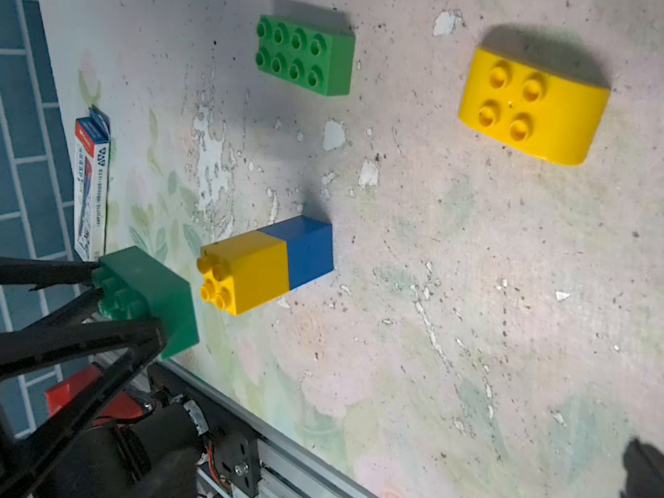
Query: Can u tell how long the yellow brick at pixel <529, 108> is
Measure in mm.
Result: 57 mm.
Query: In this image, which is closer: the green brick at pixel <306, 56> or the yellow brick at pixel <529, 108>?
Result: The yellow brick.
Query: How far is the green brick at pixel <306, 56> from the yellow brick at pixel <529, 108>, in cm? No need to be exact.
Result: 14 cm.
